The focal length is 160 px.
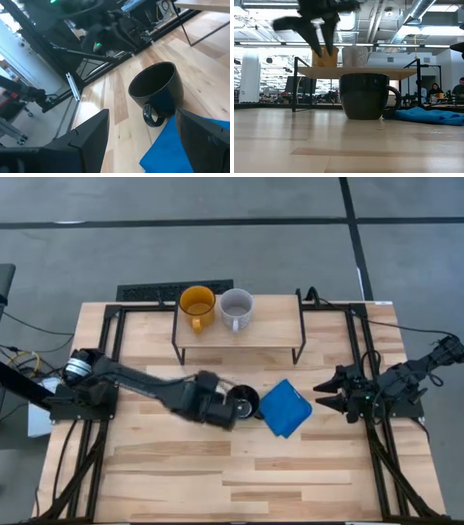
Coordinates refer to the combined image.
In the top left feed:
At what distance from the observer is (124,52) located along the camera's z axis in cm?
79.9

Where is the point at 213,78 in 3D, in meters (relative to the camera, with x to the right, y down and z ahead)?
(0.224, -0.019, 0.332)

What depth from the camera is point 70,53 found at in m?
0.755

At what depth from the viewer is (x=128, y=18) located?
0.649 m

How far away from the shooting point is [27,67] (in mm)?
3955

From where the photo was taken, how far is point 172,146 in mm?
259

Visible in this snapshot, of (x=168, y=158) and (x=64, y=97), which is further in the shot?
(x=64, y=97)

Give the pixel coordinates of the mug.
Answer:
(158, 88)

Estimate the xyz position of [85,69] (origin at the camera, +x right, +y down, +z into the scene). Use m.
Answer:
(-0.148, -0.087, 0.808)

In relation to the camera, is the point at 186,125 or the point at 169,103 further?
the point at 169,103

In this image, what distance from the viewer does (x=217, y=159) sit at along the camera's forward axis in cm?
6.0

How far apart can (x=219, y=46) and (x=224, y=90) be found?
178 mm

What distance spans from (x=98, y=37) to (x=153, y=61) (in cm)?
31.6

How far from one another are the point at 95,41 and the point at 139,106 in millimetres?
210

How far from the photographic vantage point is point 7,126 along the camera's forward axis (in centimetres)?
289.0

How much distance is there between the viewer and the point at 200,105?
302 millimetres

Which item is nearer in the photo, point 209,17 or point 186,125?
point 186,125

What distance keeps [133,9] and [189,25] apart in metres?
0.519
